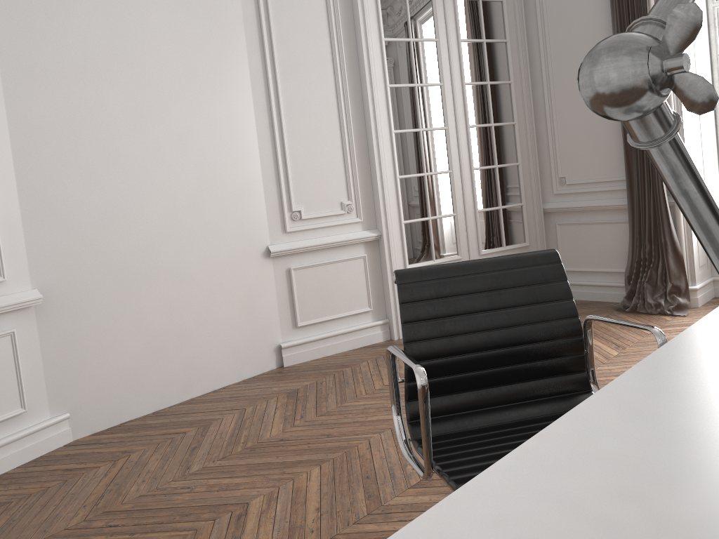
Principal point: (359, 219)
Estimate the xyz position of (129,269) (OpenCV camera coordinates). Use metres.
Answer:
(-1.28, 0.28, 3.46)

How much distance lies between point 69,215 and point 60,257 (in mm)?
227

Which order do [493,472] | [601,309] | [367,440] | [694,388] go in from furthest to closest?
1. [601,309]
2. [367,440]
3. [694,388]
4. [493,472]

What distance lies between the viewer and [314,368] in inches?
159

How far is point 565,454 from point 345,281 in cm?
352

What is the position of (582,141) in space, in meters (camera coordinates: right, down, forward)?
(1.79, -0.62, 4.97)

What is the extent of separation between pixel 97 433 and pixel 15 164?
1458mm

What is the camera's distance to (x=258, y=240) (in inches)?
160

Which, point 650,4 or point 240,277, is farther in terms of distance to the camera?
point 650,4

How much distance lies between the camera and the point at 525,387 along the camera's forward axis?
1.67 m

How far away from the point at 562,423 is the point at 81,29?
10.6 ft

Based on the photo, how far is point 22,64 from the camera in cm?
311

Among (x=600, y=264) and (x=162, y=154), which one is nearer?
(x=162, y=154)

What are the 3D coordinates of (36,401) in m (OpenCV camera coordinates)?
(-1.61, 0.91, 3.09)

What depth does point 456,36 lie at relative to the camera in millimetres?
4796

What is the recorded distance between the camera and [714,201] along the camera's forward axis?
11.0 inches

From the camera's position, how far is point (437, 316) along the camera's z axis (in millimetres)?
1636

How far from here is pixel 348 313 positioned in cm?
439

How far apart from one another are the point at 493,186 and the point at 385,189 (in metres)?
1.03

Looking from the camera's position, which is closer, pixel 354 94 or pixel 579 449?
pixel 579 449

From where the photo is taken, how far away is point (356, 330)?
439 centimetres

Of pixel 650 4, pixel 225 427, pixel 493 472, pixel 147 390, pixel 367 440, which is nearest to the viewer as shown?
pixel 493 472

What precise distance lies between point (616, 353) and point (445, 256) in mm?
1479
